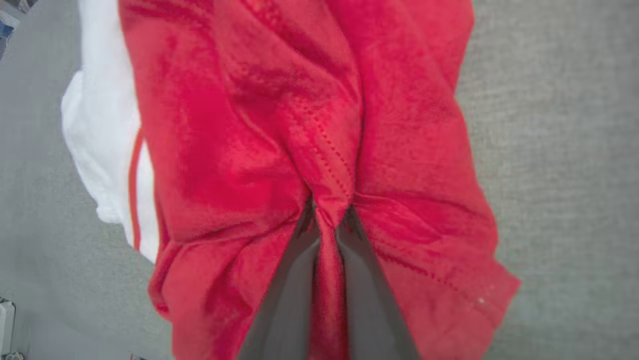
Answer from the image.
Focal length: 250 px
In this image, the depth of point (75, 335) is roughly 20.6cm.
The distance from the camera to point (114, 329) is 18.1cm.
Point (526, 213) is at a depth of 9.1cm.
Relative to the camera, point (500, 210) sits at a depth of 9.5cm.
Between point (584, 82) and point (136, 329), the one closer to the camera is point (584, 82).
